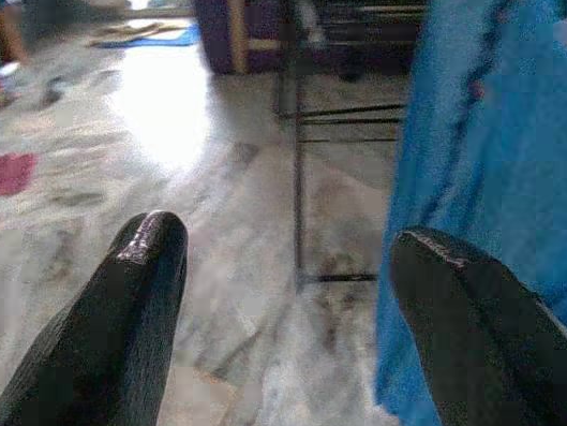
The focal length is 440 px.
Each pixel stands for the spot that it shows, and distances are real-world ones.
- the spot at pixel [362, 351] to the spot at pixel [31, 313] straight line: 75.1 cm
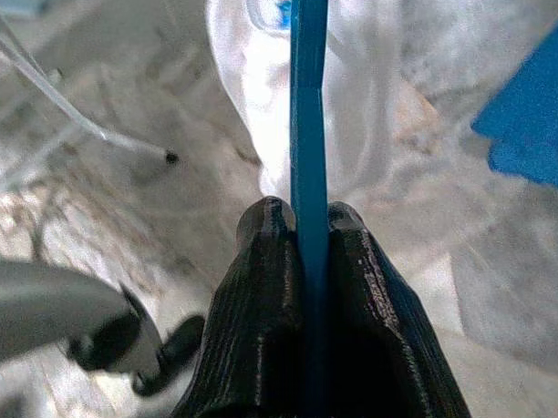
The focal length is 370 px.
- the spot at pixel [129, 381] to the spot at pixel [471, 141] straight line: 94.5 cm
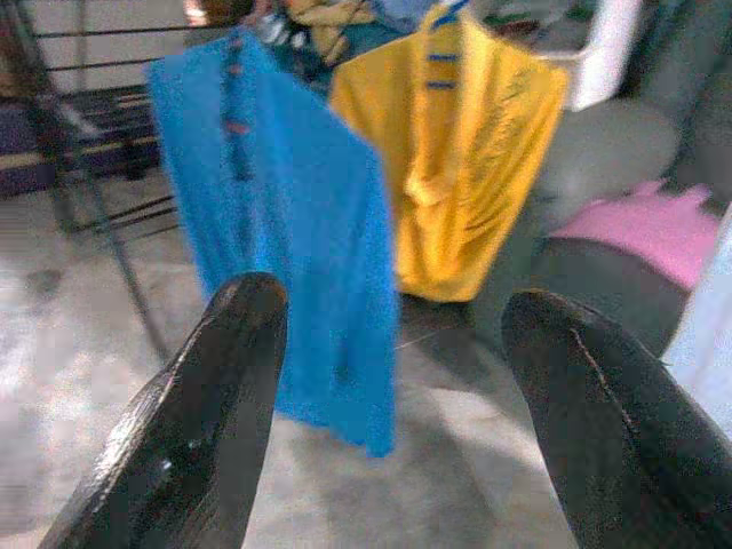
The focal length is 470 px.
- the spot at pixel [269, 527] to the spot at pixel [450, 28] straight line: 92.3 cm
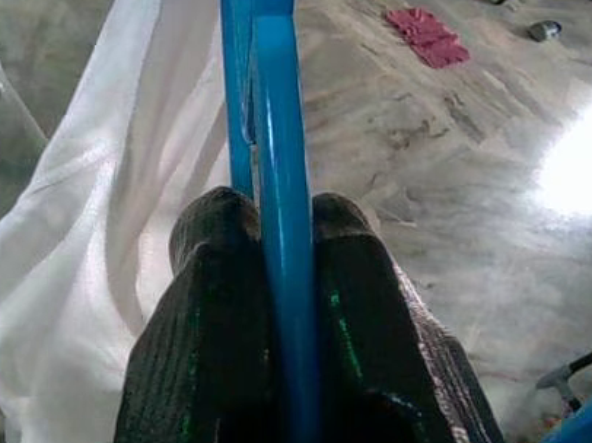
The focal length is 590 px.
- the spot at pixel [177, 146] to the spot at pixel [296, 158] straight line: 9.5 cm
